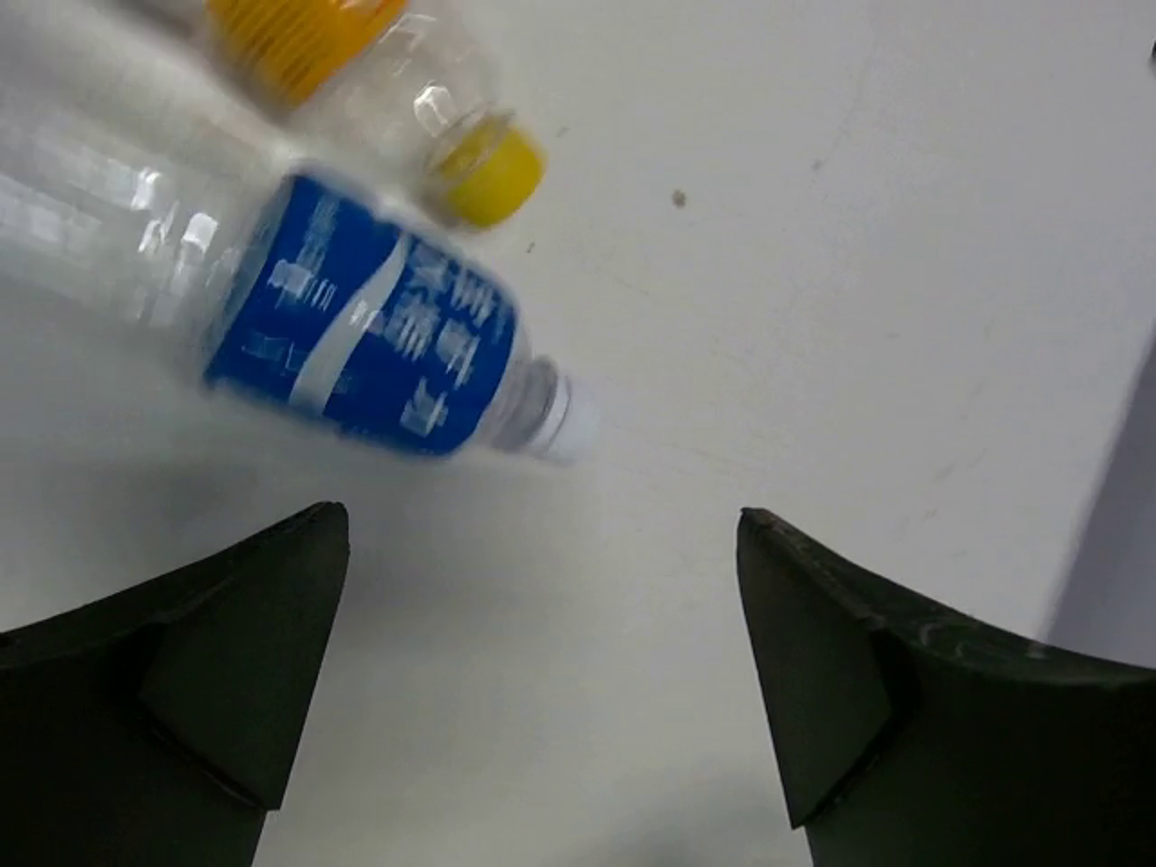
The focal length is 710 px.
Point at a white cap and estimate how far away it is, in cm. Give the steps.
Pixel: (564, 441)
Edges: (551, 461), (587, 388)
Size in the image = sqrt((587 - 551)^2 + (461 - 388)^2) = 81 px
Actual size ≈ 2.7 cm
Distance from the camera = focal length * actual size / size in the image = 710 * 2.7 / 81 = 23.7 cm
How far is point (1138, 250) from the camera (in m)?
0.427
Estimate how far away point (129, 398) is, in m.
0.212
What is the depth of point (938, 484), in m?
0.391
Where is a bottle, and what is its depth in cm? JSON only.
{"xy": [246, 270], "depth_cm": 17.2}
